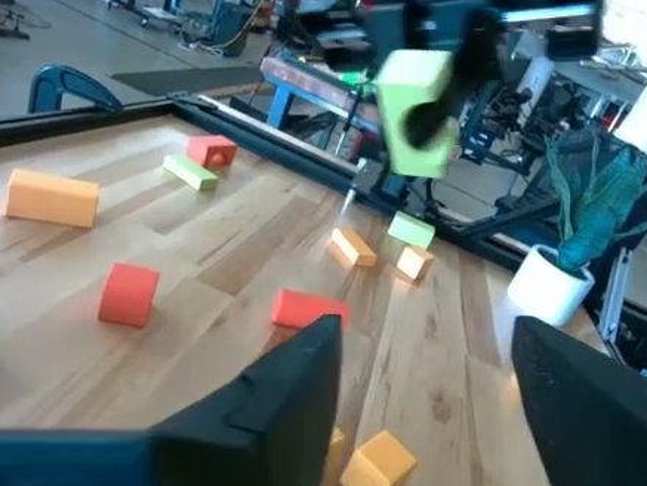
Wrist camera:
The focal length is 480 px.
- the red cube seen at 131,280 offset left or right of the fingertips: left 192 mm
- lateral correction for the orange block seen at 49,199: left
- gripper approach offset of the red cube seen at 131,280: 207 mm
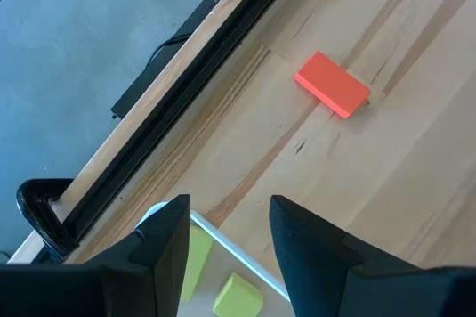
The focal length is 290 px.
- the yellow-green block seen at 238,303 offset left or right of the fingertips: right 14 mm
- gripper approach offset of the yellow-green block seen at 238,303: 82 mm
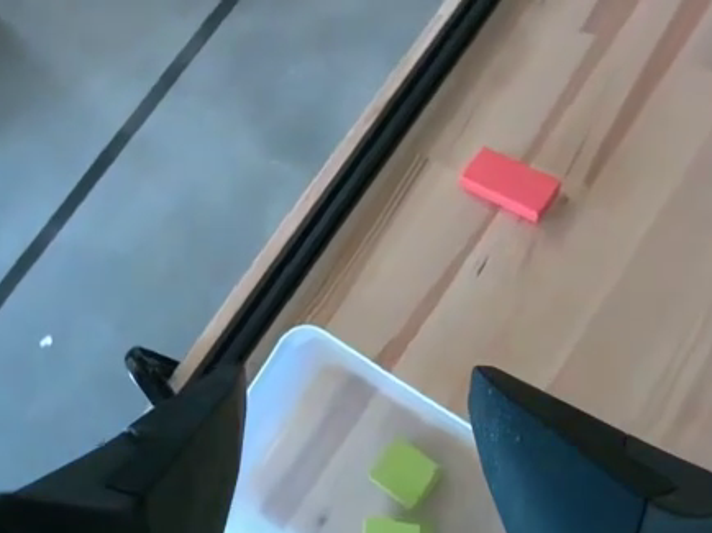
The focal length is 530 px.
- the red block offset left or right of the fingertips: right 117 mm
- gripper approach offset of the red block: 278 mm
